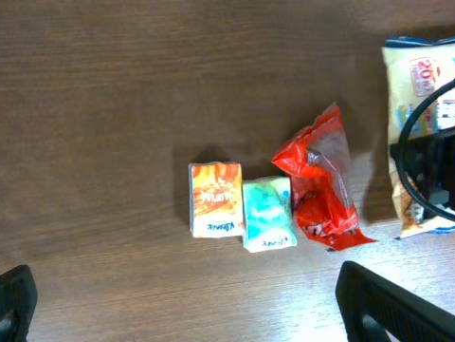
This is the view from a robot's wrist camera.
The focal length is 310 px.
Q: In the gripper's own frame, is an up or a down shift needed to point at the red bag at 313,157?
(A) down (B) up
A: A
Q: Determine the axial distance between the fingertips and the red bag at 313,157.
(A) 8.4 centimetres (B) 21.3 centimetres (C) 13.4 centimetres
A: B
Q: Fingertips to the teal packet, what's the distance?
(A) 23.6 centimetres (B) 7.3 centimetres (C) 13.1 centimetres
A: A
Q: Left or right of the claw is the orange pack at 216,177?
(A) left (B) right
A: B
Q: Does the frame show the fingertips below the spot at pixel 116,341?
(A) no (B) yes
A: A
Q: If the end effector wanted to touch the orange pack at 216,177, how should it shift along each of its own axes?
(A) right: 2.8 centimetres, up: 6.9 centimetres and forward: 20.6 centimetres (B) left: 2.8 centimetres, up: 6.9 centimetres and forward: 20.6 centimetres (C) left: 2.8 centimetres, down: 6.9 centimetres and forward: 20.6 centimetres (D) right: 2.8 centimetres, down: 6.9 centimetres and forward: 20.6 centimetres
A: D
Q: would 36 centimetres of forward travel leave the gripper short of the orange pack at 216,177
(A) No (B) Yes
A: A
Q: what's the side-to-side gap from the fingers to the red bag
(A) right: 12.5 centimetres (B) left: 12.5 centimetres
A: A
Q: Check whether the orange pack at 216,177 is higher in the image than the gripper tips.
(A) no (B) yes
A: B
